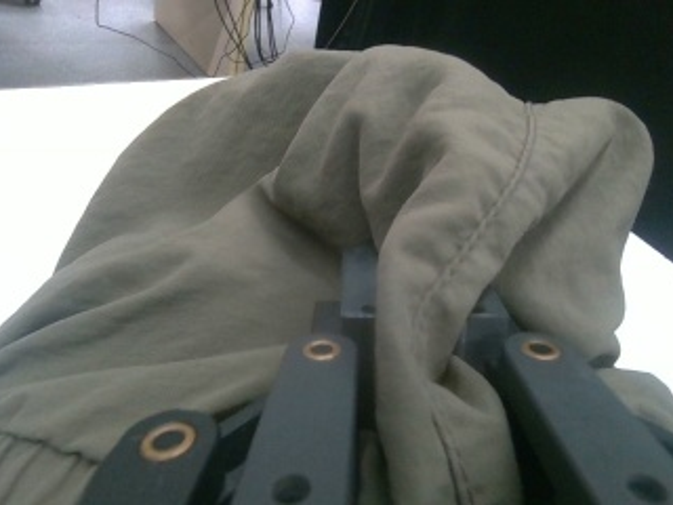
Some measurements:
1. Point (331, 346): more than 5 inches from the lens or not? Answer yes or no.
No.
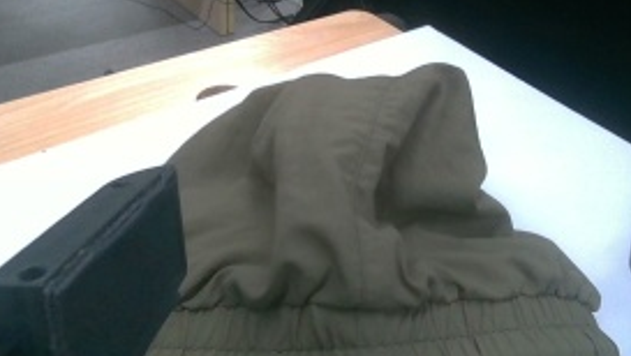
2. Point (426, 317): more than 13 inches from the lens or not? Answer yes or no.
No.
